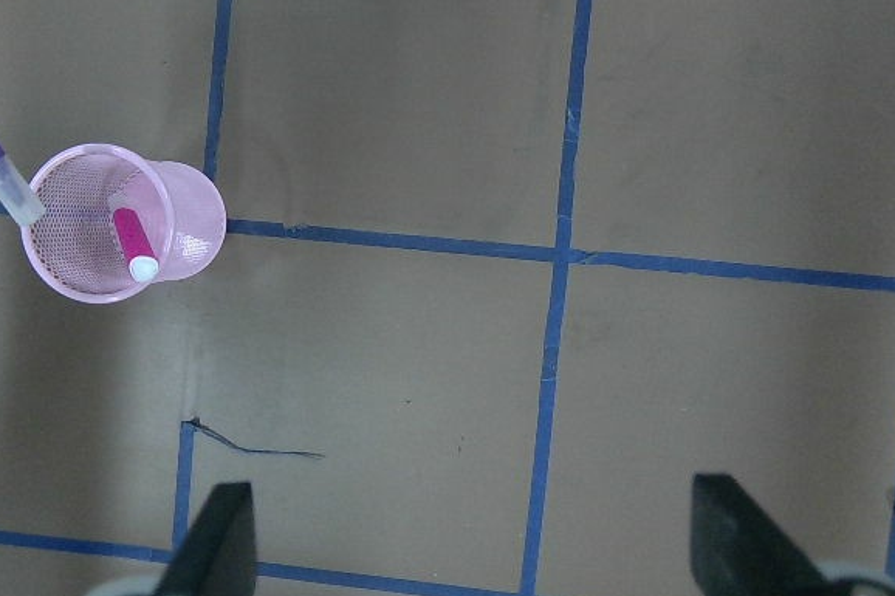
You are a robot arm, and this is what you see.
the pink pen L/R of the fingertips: Left
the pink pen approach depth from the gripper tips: 0.238 meters
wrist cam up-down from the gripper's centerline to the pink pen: 0.023 meters up
